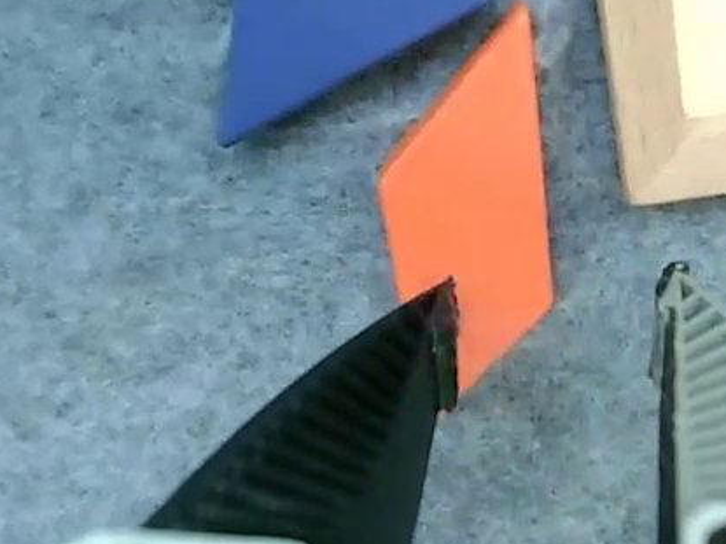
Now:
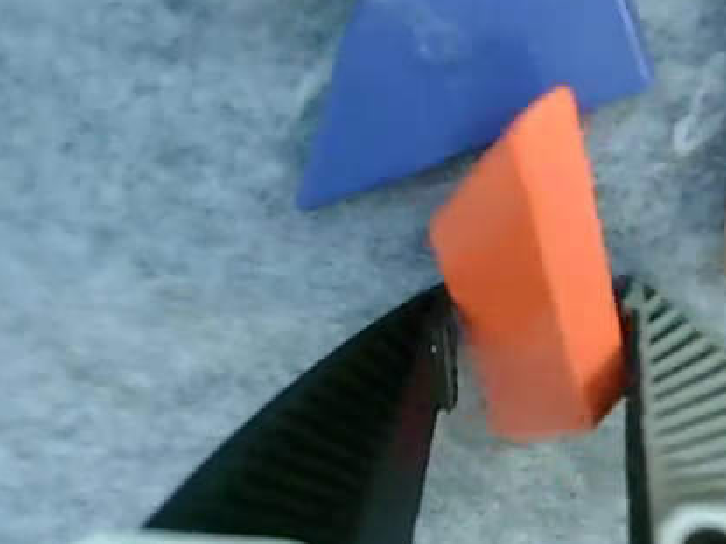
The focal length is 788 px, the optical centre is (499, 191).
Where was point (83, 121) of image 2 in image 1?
[56, 89]
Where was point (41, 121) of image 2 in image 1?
[25, 92]
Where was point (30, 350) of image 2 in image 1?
[27, 321]
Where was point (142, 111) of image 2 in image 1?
[101, 76]
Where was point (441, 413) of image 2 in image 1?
on the gripper
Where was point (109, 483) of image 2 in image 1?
[102, 468]
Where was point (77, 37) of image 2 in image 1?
[48, 14]
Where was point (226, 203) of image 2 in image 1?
[174, 158]
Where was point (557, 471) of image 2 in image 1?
[511, 435]
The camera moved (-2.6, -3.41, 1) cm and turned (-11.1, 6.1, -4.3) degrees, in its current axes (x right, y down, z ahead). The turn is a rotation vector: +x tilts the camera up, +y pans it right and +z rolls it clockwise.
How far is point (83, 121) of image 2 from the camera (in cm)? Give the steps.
Match in image 1: (56, 89)
Lens distortion: small
Corrected for the turn = (56, 89) rotated by (11.1, -6.1, 4.3) degrees = (-73, -127)
Disparity in y = -127 - 121 = -248 px
Pixels from centre = -127 - 191 = -318 px
Depth = (focal length * move down - pixels from centre * move ahead) / disparity = (788 * (-3.41) - (-318) * 1) / (-248) = (-2687.08 - (-318)) / (-248) = -2369.08 / (-248) = 9.6 cm
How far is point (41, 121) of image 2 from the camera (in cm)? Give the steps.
Match in image 1: (25, 92)
Lens distortion: small
Corrected for the turn = (25, 92) rotated by (11.1, -6.1, 4.3) degrees = (-111, -128)
Disparity in y = -128 - 121 = -249 px
Pixels from centre = -128 - 191 = -319 px
Depth = (focal length * move down - pixels from centre * move ahead) / disparity = (788 * (-3.41) - (-319) * 1) / (-249) = (-2687.08 - (-319)) / (-249) = -2368.08 / (-249) = 9.5 cm
